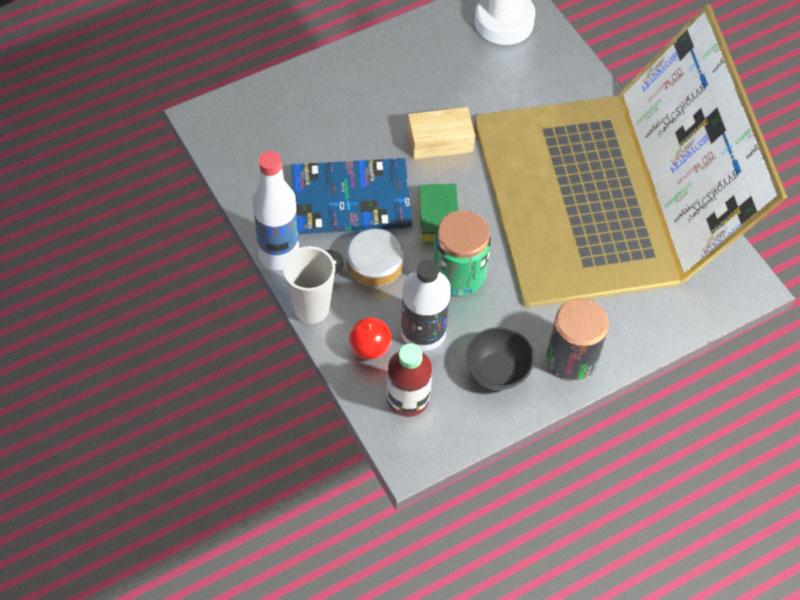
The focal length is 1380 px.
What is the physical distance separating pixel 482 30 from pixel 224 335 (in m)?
1.08

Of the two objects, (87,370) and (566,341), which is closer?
(566,341)

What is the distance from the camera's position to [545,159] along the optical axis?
214.3 centimetres

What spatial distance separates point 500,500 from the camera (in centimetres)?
287.3

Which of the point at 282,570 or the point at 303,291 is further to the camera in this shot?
the point at 282,570

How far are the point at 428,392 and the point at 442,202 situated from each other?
332 mm

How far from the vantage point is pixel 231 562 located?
279.0 cm

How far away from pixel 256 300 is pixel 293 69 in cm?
95.9

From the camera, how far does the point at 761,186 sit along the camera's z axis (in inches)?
75.47

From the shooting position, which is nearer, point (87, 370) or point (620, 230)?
point (620, 230)

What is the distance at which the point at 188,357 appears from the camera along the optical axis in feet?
9.95

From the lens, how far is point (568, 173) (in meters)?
2.13

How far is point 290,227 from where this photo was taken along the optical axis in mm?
1964

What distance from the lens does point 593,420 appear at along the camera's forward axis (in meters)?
2.97

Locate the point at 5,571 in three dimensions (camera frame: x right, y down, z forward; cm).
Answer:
(-79.3, 54.6, 277.0)

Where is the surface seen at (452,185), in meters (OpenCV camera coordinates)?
(0.080, -0.174, 2.096)

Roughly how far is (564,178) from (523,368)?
0.34 metres
